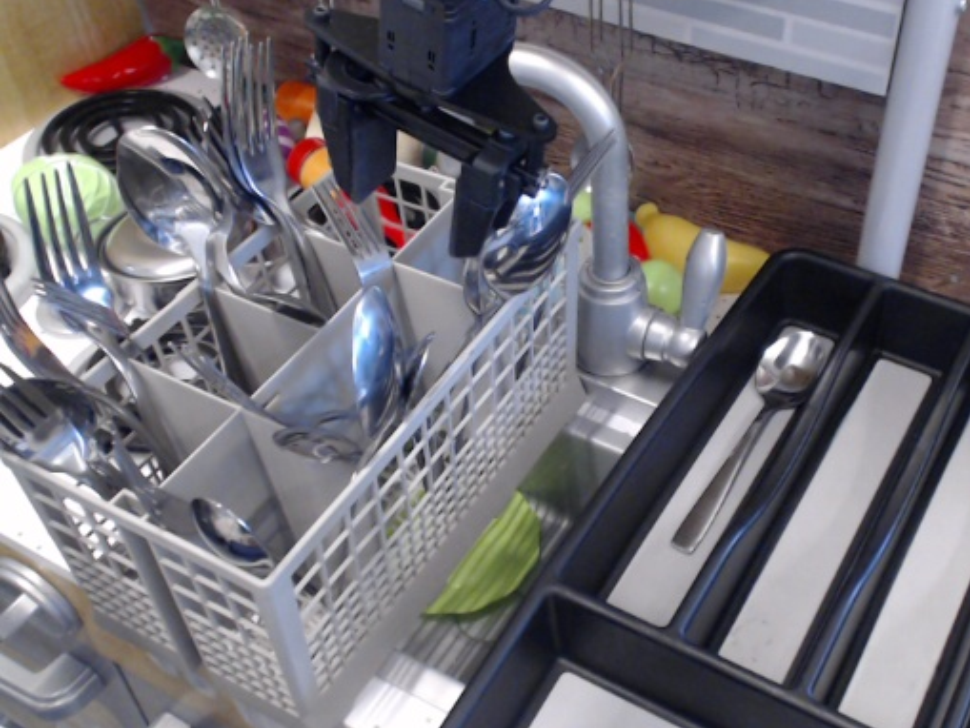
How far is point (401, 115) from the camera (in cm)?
41.9
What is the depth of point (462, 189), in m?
0.414
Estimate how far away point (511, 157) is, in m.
0.406
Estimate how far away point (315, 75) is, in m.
0.428
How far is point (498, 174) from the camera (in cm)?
40.3
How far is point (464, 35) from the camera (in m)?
0.384
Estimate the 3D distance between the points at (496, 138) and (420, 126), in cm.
3.2
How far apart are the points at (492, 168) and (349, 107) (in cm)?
6.2
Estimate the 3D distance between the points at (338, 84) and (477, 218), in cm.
6.8
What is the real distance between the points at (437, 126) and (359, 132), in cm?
3.9
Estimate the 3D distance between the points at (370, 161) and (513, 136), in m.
0.076
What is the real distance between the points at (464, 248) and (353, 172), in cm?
5.5
